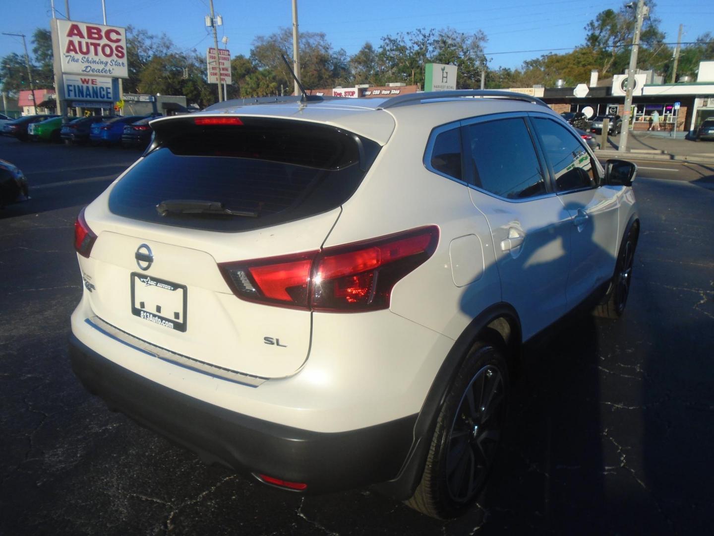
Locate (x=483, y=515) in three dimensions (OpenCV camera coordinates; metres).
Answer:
(0.56, 1.11, 2.57)

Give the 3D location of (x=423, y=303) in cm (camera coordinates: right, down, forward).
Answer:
(24, 13, 212)

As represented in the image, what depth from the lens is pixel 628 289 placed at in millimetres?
5316

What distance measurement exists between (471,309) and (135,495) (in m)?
1.78

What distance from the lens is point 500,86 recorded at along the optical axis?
7062cm

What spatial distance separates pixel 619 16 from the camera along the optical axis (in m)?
75.9

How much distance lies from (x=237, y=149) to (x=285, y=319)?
914 millimetres

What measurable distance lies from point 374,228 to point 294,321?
0.43m

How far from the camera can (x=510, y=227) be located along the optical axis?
2.71 m

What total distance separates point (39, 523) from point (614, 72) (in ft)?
289

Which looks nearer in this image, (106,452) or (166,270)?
(166,270)

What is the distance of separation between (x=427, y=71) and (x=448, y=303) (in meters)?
24.6

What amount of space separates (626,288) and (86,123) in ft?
96.8

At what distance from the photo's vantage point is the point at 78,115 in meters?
46.7

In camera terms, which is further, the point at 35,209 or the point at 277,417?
the point at 35,209

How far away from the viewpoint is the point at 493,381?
2648 mm

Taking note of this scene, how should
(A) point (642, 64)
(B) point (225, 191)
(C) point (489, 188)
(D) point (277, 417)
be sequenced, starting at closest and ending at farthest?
(D) point (277, 417), (B) point (225, 191), (C) point (489, 188), (A) point (642, 64)

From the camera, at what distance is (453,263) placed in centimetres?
227

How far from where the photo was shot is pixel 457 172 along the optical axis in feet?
8.52

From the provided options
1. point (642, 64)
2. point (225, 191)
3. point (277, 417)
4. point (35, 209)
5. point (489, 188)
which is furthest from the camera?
point (642, 64)

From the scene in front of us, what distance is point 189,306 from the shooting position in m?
2.21

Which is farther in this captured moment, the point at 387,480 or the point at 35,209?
the point at 35,209

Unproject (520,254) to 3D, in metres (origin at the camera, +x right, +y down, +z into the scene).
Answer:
(0.79, -0.07, 2.77)
